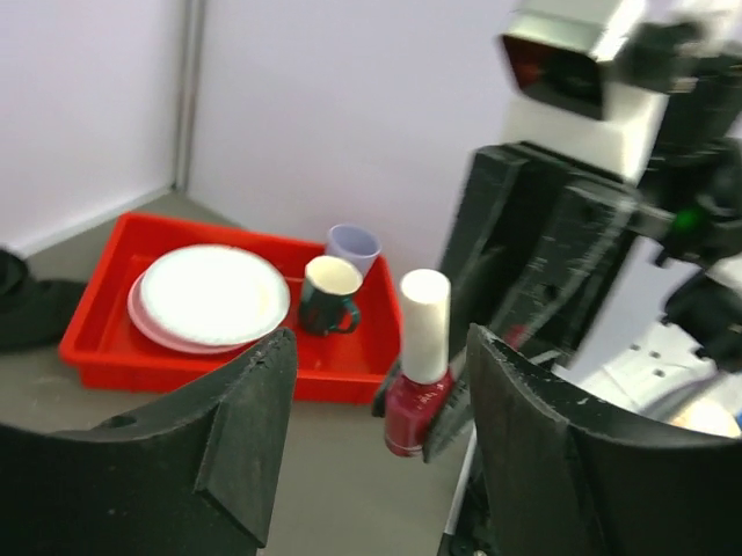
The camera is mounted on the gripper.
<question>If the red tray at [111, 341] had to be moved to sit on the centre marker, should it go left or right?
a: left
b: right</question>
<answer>b</answer>
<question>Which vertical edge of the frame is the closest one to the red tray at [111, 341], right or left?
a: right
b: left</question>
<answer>b</answer>
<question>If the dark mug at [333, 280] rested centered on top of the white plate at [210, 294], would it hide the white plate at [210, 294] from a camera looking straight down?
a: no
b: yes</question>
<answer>a</answer>
